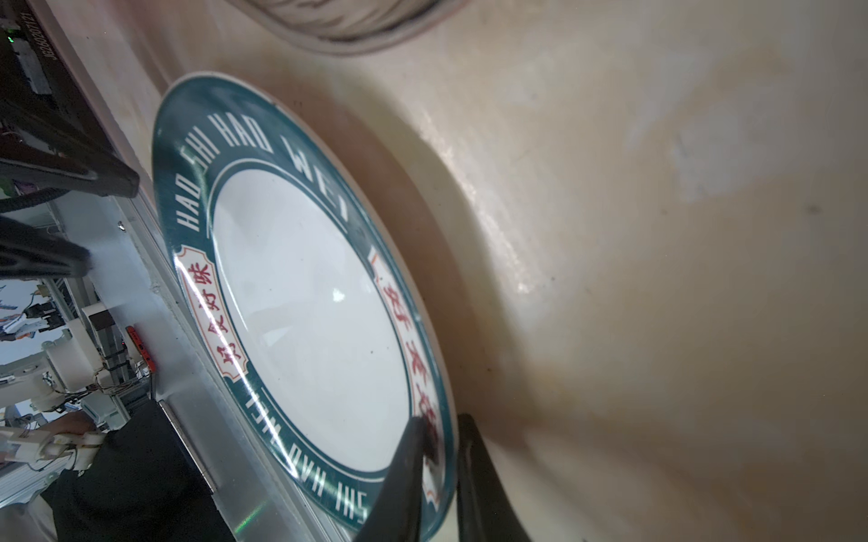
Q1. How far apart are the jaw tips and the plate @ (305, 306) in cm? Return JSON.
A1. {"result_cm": 6.6}

